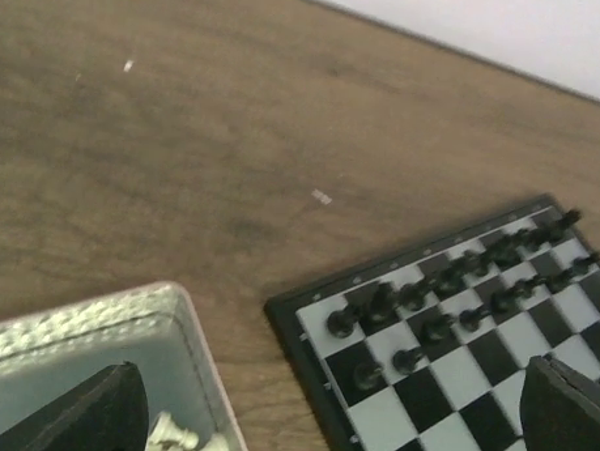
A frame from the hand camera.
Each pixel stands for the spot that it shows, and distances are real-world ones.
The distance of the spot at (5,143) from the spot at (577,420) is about 14.4 inches.
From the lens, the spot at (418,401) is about 12.1 inches away.
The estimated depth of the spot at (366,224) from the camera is 15.2 inches.
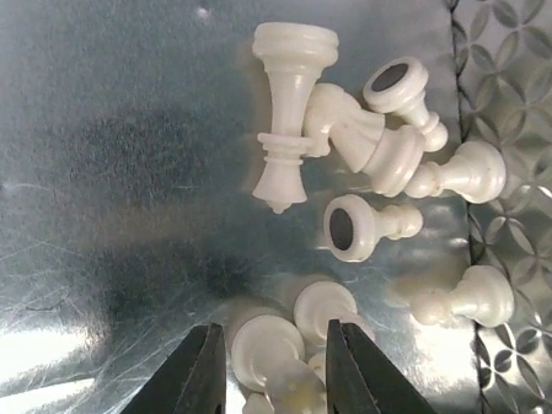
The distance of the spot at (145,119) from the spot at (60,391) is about 2.5 inches.
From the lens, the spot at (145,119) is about 4.3 inches away.
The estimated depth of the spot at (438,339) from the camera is 5.3 inches.
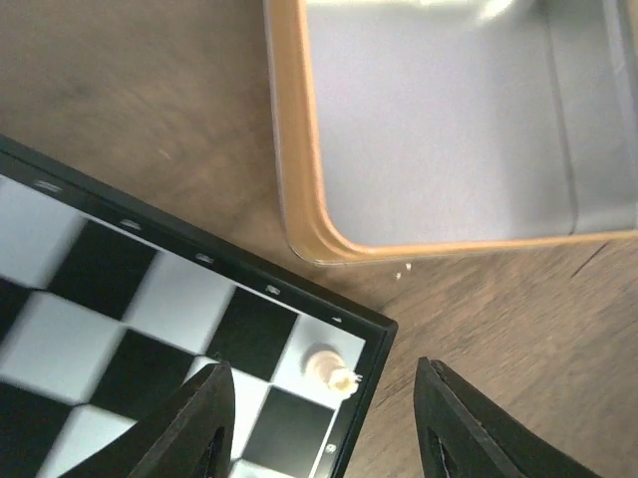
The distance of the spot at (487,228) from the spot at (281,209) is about 4.6 inches.
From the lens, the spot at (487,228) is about 8.7 inches away.
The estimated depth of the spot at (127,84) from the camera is 7.0 inches.
